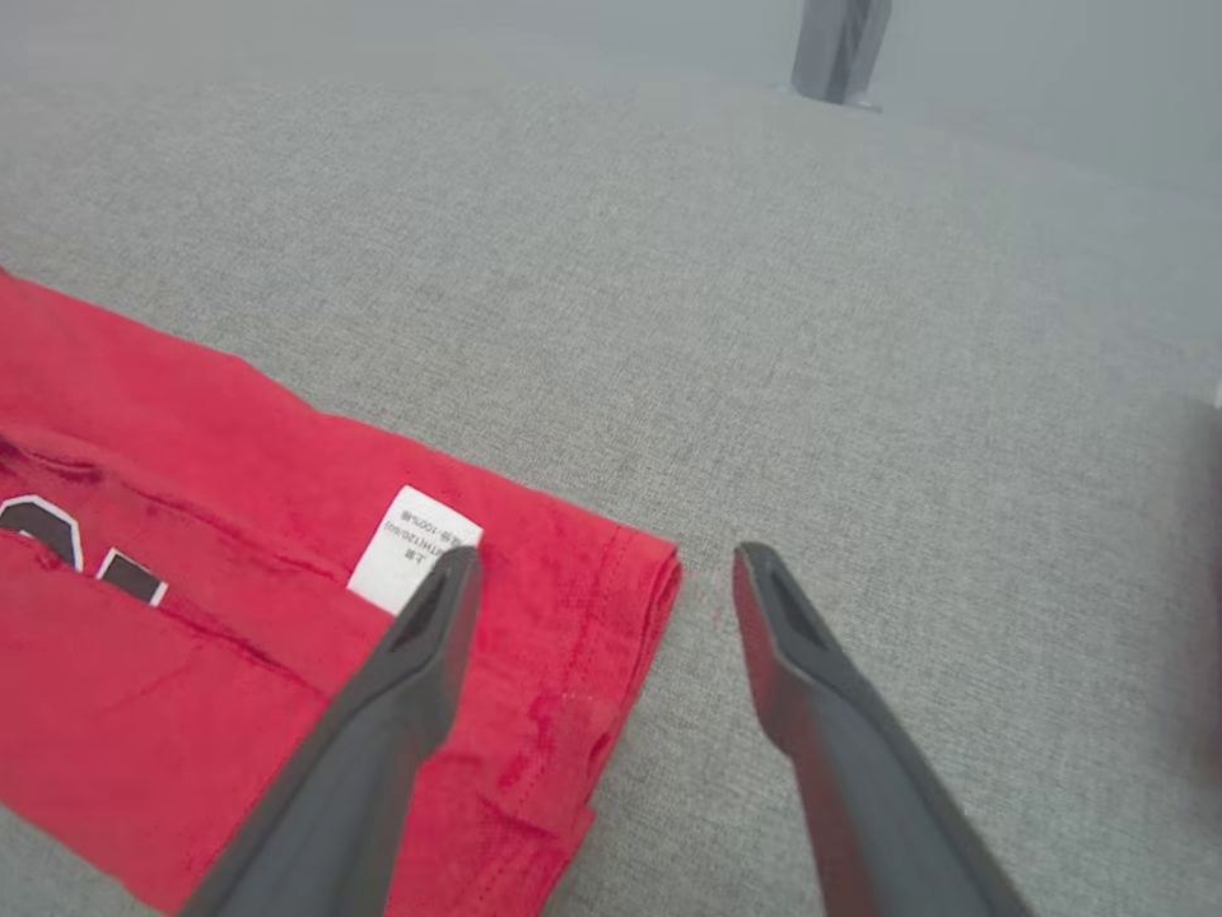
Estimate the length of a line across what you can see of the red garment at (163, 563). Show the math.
Physical span ≈ 13.4 cm
Edge pixels: (38, 825), (255, 373)
Apparent span = √((255 - 38)² + (825 - 373)²) = 501 px
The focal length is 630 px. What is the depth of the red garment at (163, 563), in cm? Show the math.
Distance from the camera = focal length · physical span / apparent span = 630 · 13.4 / 501 = 16.9 cm
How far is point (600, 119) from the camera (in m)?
0.319
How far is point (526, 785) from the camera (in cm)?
14.5
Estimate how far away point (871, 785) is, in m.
0.065
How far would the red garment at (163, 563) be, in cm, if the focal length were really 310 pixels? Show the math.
Distance from the camera = focal length · physical span / apparent span = 310 · 13.4 / 501 = 8.3 cm
